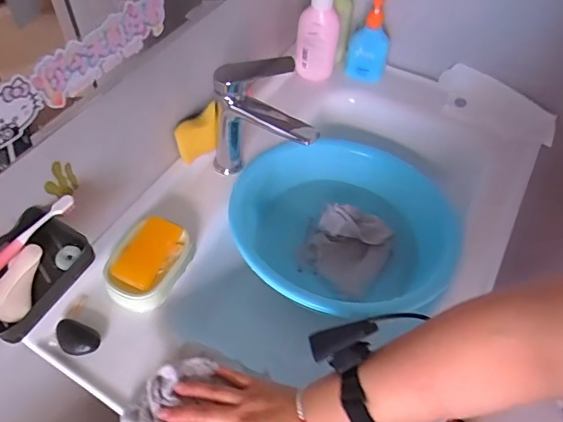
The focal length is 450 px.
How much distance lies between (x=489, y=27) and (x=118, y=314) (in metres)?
1.05

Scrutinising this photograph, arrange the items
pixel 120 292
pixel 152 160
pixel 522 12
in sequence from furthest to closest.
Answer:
pixel 522 12 > pixel 152 160 > pixel 120 292

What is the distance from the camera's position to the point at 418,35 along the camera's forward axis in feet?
3.87

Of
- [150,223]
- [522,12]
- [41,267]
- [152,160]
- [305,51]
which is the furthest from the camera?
[522,12]

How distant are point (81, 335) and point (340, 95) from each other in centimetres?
69.2

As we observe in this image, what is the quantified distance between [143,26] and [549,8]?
40.27 inches

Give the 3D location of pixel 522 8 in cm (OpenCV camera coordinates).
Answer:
(53.4, -45.3, 105.1)

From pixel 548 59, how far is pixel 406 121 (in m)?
0.50

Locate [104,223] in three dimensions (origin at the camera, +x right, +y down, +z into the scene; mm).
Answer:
(-283, 21, 701)

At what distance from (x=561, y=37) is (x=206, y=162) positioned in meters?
0.91

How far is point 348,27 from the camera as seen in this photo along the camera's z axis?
3.036 ft

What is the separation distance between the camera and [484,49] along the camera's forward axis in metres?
1.17

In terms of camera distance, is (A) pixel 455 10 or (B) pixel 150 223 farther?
(A) pixel 455 10

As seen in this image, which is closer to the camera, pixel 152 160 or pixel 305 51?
pixel 152 160

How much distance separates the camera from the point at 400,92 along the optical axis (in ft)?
3.15

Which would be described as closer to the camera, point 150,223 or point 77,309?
point 77,309

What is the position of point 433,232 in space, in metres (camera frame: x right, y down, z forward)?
(0.255, 0.036, 0.783)

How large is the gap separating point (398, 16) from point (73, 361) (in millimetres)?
1041

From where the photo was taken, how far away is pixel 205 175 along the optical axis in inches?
30.96

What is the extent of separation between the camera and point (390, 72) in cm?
99.6

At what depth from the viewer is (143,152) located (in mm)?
720

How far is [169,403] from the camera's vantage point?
520 millimetres

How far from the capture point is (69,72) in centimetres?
32.5
